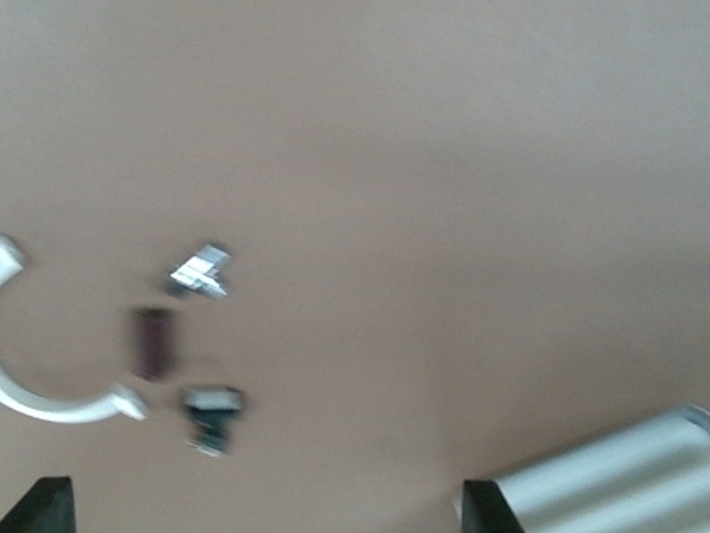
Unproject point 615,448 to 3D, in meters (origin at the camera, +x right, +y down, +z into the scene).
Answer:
(0.278, 0.196, 0.721)

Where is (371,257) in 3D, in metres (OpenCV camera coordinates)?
(0.014, -0.009, 0.616)

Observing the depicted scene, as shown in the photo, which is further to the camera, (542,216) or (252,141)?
(542,216)

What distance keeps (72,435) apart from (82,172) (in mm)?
248

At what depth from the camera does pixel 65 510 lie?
0.472ft

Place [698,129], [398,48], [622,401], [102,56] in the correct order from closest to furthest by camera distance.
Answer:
[102,56] → [398,48] → [698,129] → [622,401]

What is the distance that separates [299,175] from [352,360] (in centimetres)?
18.8

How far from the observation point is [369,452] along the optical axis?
0.676 meters

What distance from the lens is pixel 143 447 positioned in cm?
61.7

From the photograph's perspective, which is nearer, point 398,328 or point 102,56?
point 102,56

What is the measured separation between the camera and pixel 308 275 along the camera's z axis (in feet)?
1.992

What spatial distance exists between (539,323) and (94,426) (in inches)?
17.56

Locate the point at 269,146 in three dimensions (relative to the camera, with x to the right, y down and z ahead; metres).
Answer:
(-0.075, -0.103, 0.566)

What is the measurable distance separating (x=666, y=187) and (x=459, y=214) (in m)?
0.215

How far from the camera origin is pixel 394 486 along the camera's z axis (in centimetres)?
69.5

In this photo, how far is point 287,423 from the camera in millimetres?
645

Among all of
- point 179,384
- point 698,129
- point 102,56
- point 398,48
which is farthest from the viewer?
point 698,129

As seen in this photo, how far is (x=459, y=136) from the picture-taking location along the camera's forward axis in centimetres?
60.3

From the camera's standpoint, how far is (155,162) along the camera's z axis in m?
0.547

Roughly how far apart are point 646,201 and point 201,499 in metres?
0.531

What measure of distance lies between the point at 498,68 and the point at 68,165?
15.00 inches

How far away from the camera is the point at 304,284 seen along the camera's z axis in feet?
1.996

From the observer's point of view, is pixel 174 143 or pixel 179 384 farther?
pixel 179 384
